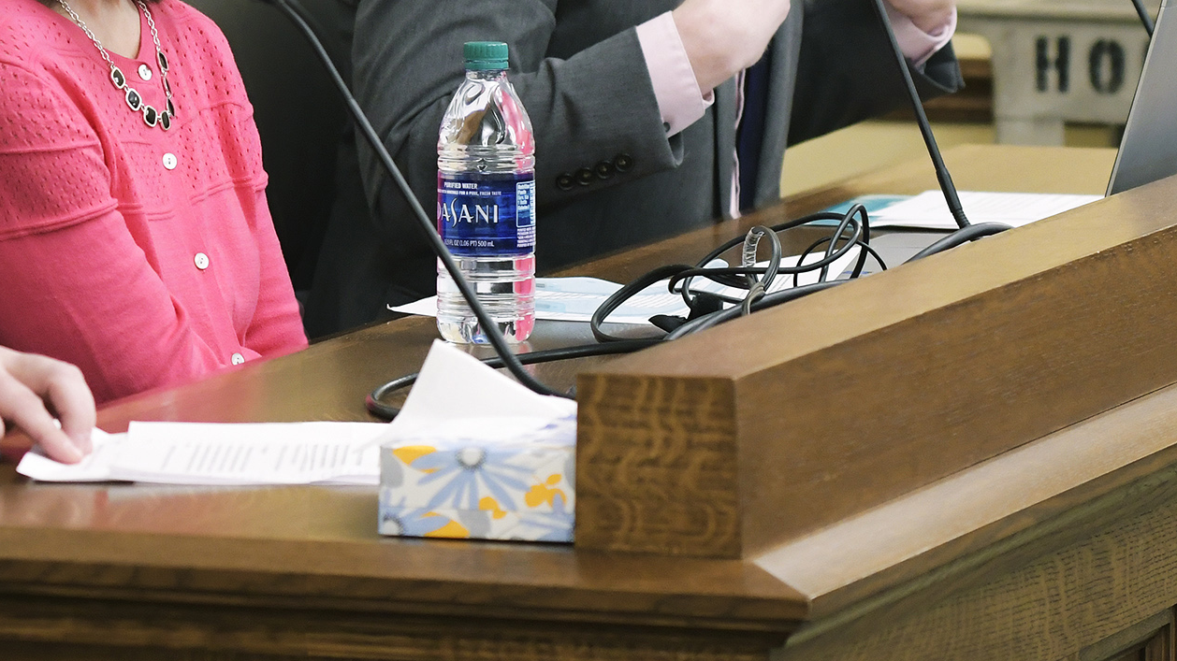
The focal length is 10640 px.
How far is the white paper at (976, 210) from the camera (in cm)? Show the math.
Edges: (869, 214), (1103, 197)
Real size ≈ 16.9 cm
Apparent size = √((1103 − 869)² + (214 − 197)²) = 235 px
Distance = focal length × real size / apparent size = 10640 × 16.9 / 235 = 765.2 cm
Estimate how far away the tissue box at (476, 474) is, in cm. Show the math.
Edges: (378, 482), (575, 482)
Real size ≈ 12.0 cm
Apparent size = 575 − 378 = 197 px
Distance = focal length × real size / apparent size = 10640 × 12.0 / 197 = 648.1 cm
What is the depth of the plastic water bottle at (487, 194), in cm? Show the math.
Edges: (485, 41), (483, 344)
Real size ≈ 20.7 cm
Apparent size = √((485 − 483)² + (344 − 41)²) = 303 px
Distance = focal length × real size / apparent size = 10640 × 20.7 / 303 = 726.9 cm
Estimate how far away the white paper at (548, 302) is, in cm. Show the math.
Edges: (400, 306), (687, 313)
Real size ≈ 19.6 cm
Apparent size = √((687 − 400)² + (313 − 306)²) = 287 px
Distance = focal length × real size / apparent size = 10640 × 19.6 / 287 = 726.6 cm
